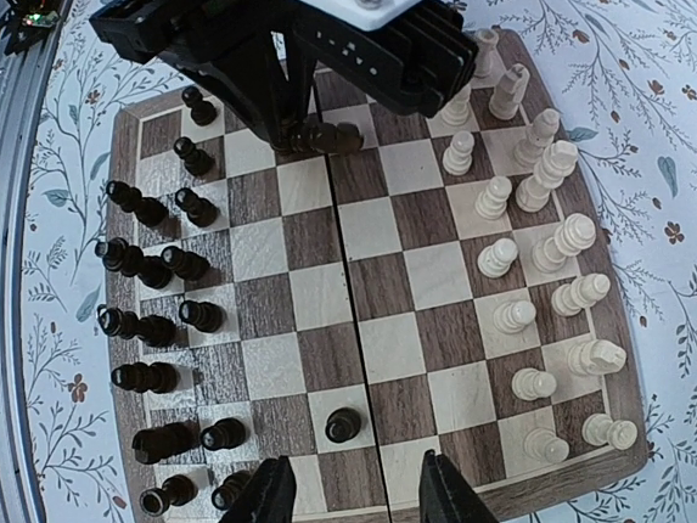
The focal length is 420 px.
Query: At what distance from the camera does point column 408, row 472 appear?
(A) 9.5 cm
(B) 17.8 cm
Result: B
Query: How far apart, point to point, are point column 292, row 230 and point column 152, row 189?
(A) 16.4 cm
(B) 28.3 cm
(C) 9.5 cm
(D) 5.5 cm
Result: C
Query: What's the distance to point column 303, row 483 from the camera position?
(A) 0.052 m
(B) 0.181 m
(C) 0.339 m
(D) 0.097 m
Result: B
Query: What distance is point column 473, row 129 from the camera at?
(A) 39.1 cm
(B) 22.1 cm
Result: B
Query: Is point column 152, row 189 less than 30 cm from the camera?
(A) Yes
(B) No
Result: A
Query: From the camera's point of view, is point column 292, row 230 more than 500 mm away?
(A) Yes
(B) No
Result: B
